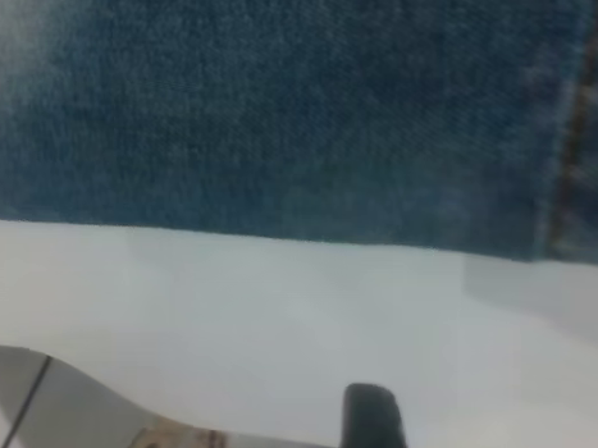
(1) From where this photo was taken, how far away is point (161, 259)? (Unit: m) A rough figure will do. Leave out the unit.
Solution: 0.20
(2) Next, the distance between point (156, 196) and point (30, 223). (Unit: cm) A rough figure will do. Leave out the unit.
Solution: 5
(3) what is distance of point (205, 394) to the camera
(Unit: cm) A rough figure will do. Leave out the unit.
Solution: 22
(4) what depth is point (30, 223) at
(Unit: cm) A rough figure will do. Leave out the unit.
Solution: 22
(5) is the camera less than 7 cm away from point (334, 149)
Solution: No.
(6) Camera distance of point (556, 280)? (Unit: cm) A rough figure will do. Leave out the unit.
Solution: 16
